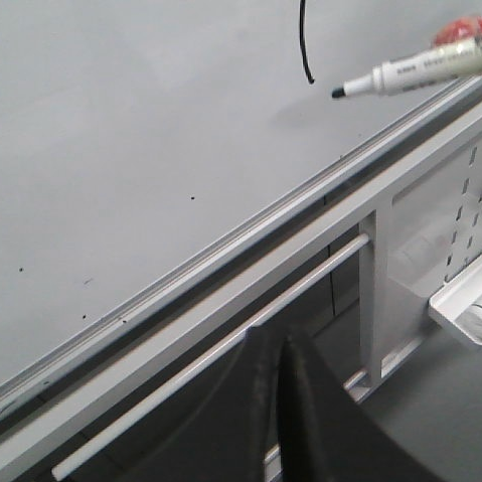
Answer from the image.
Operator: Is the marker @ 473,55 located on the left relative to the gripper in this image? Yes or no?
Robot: no
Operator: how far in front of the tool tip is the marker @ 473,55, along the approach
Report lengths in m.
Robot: 0.118m
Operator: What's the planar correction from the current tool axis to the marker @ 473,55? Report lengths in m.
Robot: right by 0.083m and up by 0.063m
